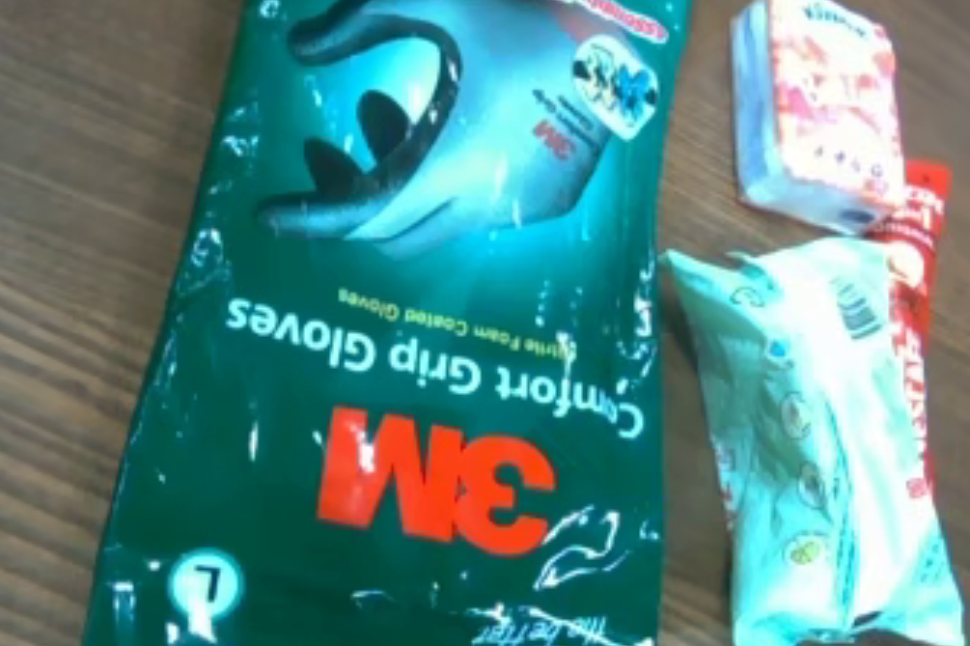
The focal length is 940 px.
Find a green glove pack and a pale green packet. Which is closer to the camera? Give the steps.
Green glove pack: at (369, 635), depth ≈ 21.5 cm
Pale green packet: at (838, 543), depth ≈ 24.4 cm
Depths: 21.5 < 24.4
Answer: green glove pack
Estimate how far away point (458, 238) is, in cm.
24.8
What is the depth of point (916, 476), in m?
0.254
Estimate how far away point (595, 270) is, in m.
0.260
